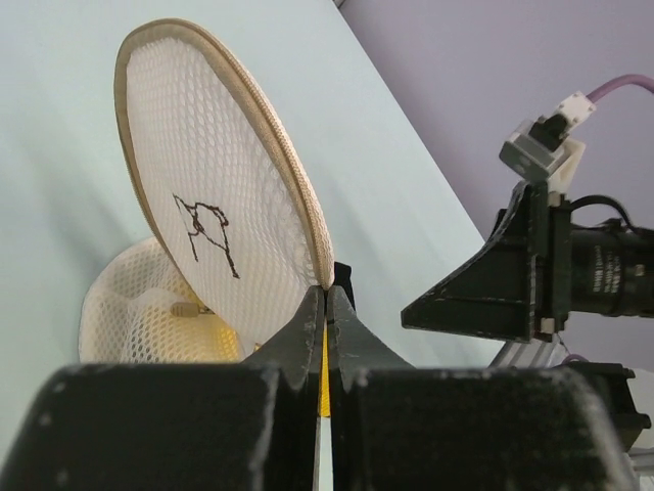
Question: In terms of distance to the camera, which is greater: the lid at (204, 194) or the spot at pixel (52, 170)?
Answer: the spot at pixel (52, 170)

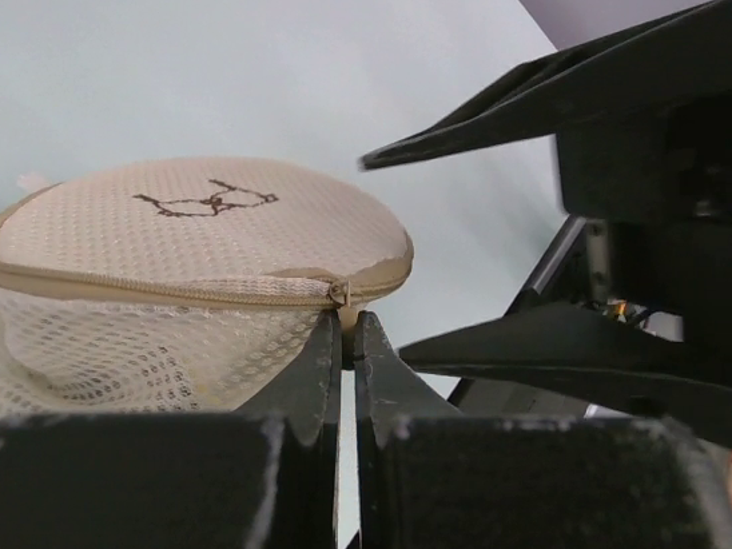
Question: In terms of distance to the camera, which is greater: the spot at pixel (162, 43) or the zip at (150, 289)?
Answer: the spot at pixel (162, 43)

